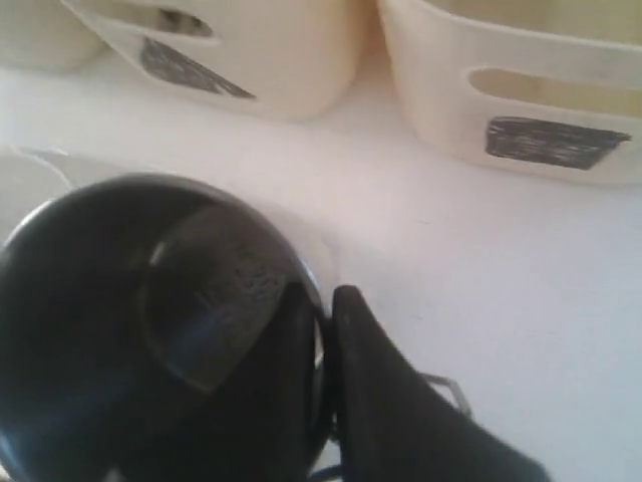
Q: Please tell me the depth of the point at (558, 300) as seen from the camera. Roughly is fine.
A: 26 cm
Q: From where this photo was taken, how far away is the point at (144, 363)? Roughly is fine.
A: 16 cm
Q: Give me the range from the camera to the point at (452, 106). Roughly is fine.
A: 21 cm
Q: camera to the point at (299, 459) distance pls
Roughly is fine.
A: 7 cm
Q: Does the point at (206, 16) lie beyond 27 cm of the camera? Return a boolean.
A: false
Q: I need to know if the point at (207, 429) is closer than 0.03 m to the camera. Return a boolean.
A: false
